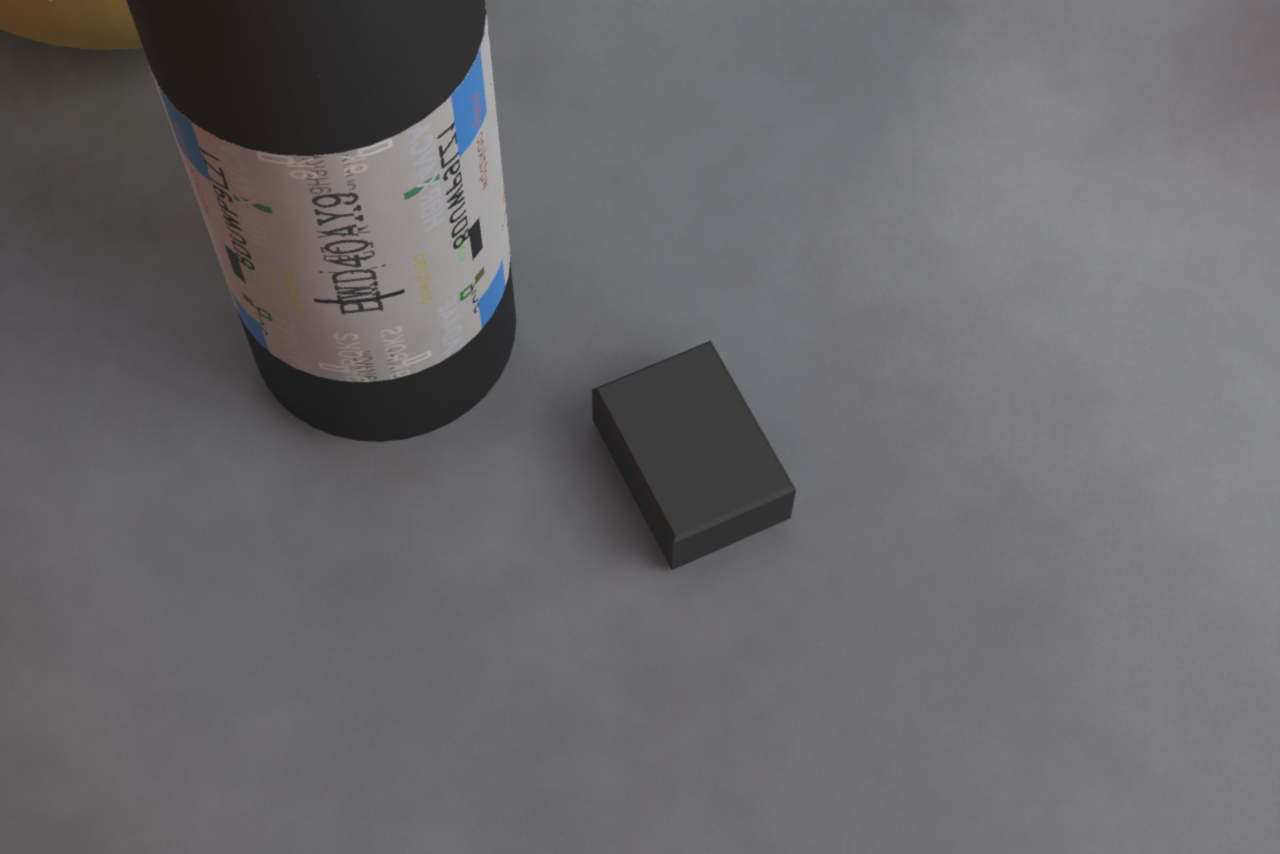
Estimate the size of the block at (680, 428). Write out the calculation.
Physical span ≈ 6.2 cm
Opposite edges: (647, 366), (739, 540)
Span in the image = √((739 - 647)² + (540 - 366)²) = 197 px
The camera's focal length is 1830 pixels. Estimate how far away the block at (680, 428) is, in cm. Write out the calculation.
Depth = focal length × physical span / span in the image = 1830 × 6.2 / 197 = 57.6 cm
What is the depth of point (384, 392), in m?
0.56
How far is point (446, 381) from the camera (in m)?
0.57
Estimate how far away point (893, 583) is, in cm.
56.8
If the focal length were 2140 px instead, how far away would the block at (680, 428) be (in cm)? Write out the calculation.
Depth = focal length × physical span / span in the image = 2140 × 6.2 / 197 = 67.4 cm
